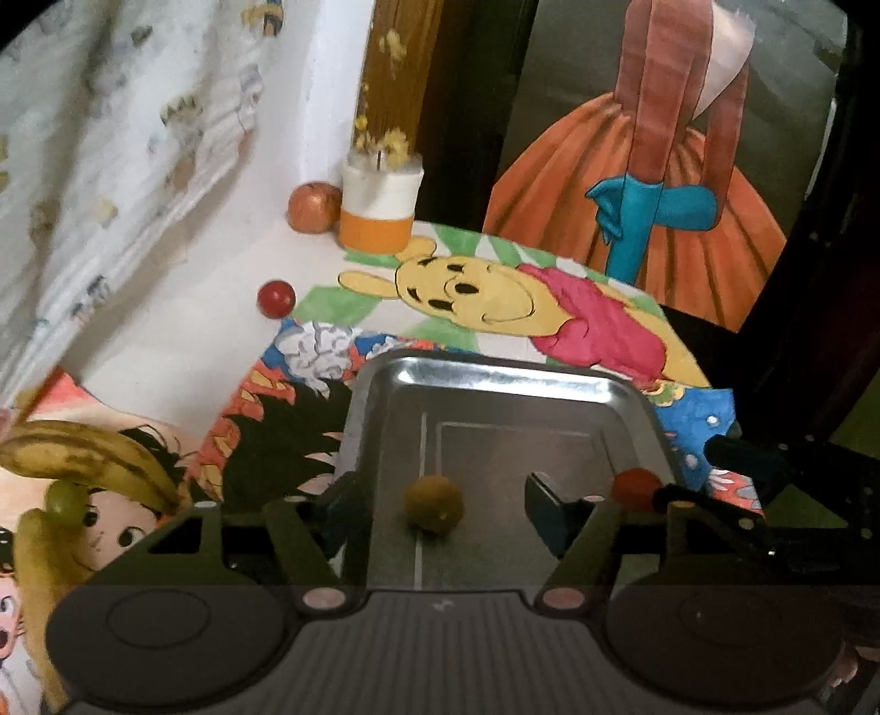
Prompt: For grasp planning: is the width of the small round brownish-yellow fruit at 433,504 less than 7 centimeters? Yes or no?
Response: yes

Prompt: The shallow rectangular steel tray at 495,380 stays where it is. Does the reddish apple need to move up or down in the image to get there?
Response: down

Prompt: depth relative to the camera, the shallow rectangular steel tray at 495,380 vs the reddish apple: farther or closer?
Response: closer

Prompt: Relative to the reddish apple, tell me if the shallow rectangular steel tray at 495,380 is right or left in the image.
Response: right

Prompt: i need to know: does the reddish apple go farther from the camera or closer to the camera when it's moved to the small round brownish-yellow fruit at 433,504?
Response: closer

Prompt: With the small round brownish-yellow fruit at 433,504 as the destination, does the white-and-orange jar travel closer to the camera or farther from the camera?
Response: closer

